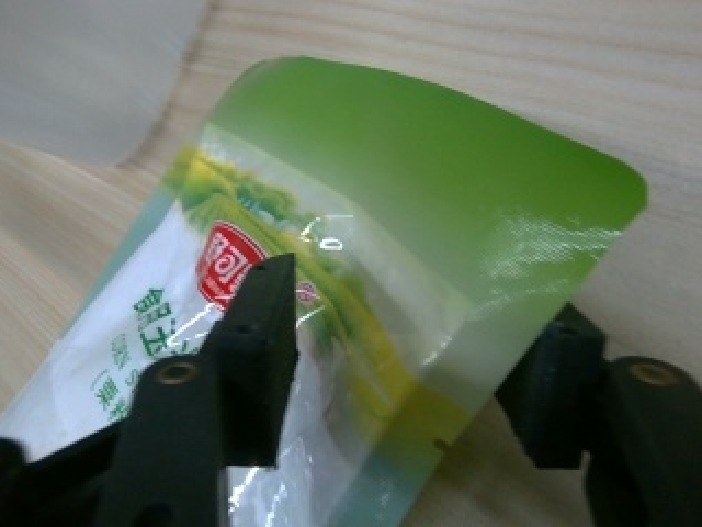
The range from the camera to pixel <262, 438> is 0.074 m.
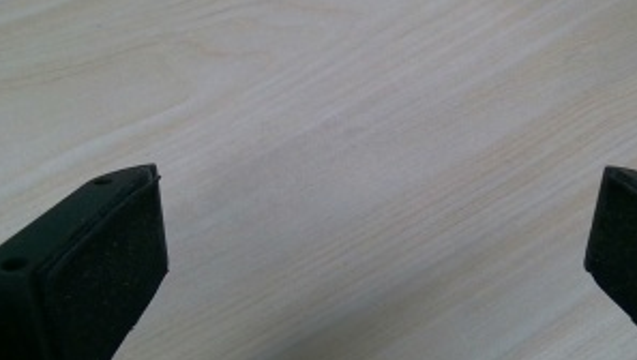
The range from the camera to pixel <149, 46> is 0.175 m.
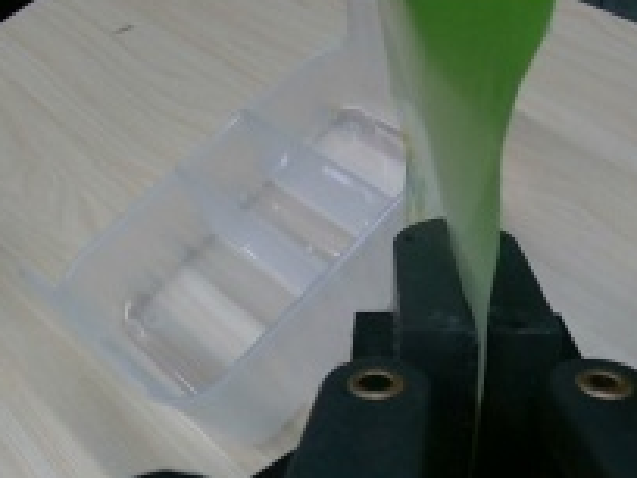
The range from the camera to pixel <64, 388> is 0.391 m.
